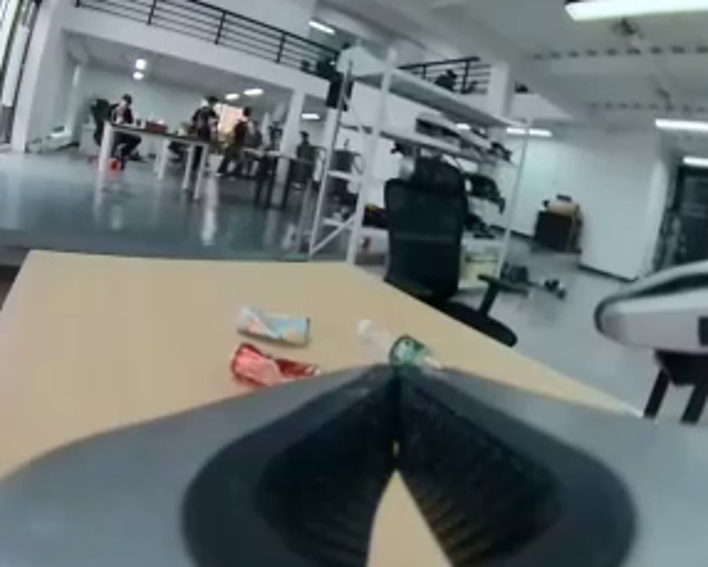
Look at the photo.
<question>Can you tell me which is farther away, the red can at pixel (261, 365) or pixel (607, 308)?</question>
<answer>the red can at pixel (261, 365)</answer>
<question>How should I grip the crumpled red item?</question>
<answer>Gently, across its narrow middle.</answer>
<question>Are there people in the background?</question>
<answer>Yes, near the tables.</answer>
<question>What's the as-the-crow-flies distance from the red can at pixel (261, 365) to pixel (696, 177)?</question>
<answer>about 22.7 feet</answer>
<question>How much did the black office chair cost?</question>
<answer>I can't tell the chair's price from a photo.</answer>
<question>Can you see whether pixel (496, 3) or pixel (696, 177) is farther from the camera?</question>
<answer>pixel (696, 177)</answer>
